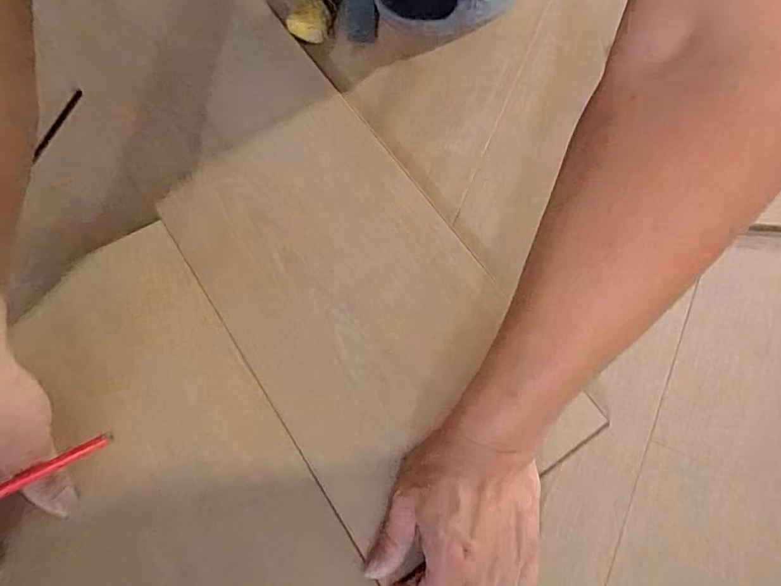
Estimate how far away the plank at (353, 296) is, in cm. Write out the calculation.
Opposite edges: (171, 192), (374, 528)
Actual size ≈ 32.8 cm
Size in the image = √((374 − 171)² + (528 − 192)²) = 393 px
Focal length ≈ 490 px
Depth = focal length × actual size ÷ size in the image = 490 × 32.8 ÷ 393 = 40.9 cm
